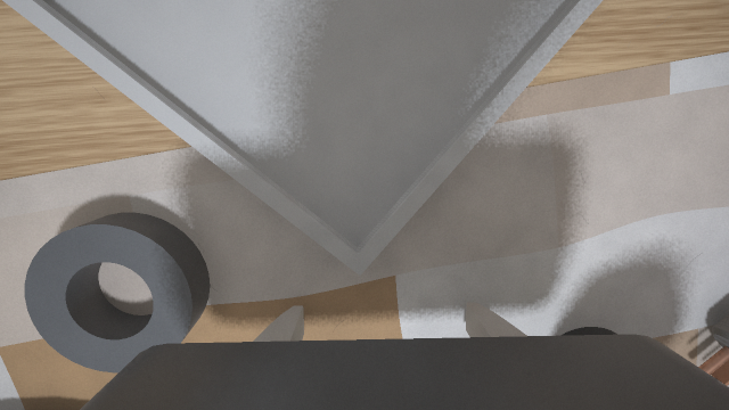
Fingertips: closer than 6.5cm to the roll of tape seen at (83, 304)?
Nope
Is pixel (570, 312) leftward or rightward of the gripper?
Right
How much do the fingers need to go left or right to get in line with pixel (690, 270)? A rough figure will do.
Right by 14cm
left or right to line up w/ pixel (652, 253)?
Right
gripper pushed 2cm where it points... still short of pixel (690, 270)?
Nope
